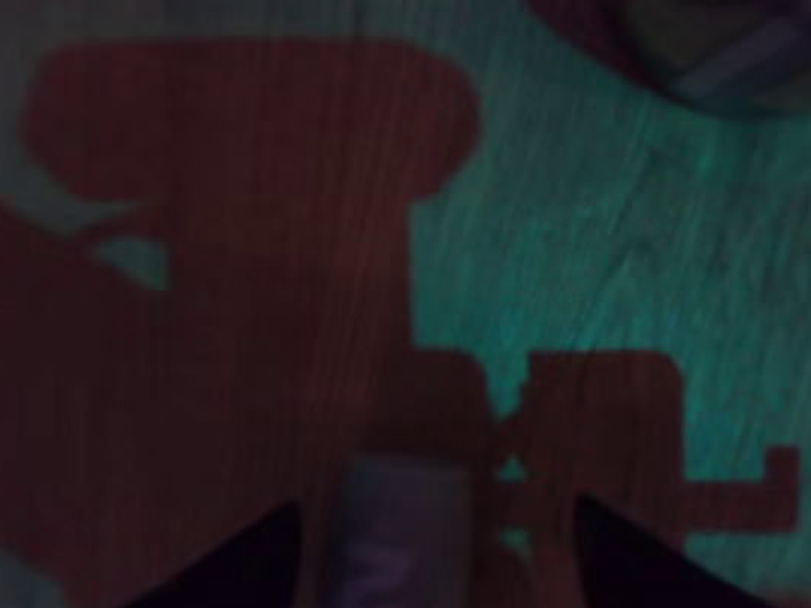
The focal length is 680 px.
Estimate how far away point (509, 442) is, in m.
0.145
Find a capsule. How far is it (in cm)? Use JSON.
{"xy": [392, 583], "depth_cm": 12.9}
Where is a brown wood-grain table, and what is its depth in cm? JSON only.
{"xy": [675, 289], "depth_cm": 13.7}
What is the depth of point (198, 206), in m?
0.143
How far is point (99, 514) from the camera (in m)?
0.155
